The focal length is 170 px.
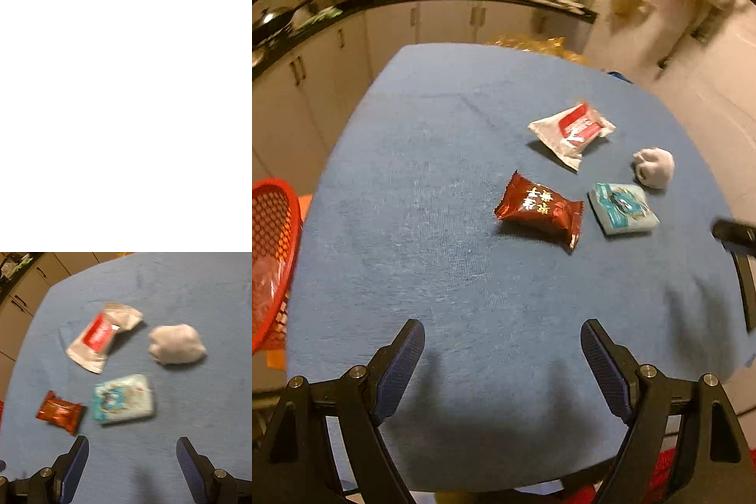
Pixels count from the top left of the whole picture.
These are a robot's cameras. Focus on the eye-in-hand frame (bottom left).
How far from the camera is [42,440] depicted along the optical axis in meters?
0.247

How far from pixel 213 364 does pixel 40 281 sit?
1487 millimetres

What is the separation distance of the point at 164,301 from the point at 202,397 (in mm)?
186

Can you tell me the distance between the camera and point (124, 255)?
61.9cm

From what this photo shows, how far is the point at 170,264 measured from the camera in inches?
12.85

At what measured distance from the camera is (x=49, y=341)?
1.152ft

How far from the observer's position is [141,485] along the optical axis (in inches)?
6.62

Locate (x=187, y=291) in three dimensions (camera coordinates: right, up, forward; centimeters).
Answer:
(11.2, 16.3, 27.0)

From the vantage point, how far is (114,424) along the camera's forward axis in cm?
21.4

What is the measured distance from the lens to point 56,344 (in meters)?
0.335

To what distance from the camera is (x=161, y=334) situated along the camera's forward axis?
0.605 feet

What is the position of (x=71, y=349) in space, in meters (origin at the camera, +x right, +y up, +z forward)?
(-0.091, 0.049, 0.269)

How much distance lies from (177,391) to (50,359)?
10.15 inches

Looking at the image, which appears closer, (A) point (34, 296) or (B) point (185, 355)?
(B) point (185, 355)

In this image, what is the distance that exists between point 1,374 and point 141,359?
98.8 centimetres

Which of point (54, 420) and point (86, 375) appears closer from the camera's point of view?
point (54, 420)

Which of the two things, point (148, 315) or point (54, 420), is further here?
point (148, 315)
